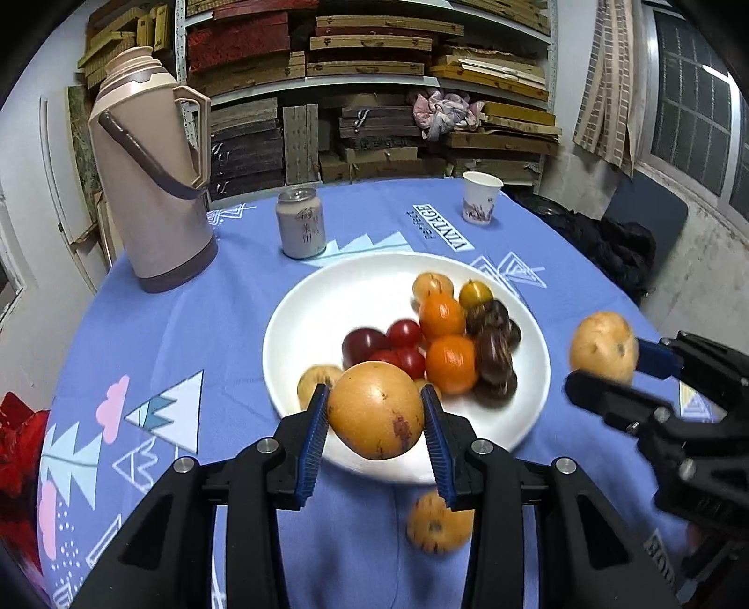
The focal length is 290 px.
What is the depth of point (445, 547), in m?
0.135
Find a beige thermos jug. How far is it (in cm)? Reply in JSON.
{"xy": [150, 183], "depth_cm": 25.3}
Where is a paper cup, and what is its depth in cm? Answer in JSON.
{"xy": [479, 197], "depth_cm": 44.0}
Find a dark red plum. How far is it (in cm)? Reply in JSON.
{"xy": [363, 344], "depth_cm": 22.9}
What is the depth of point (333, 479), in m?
0.189
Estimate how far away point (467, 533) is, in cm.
13.6
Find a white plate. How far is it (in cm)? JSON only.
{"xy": [308, 323], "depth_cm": 28.3}
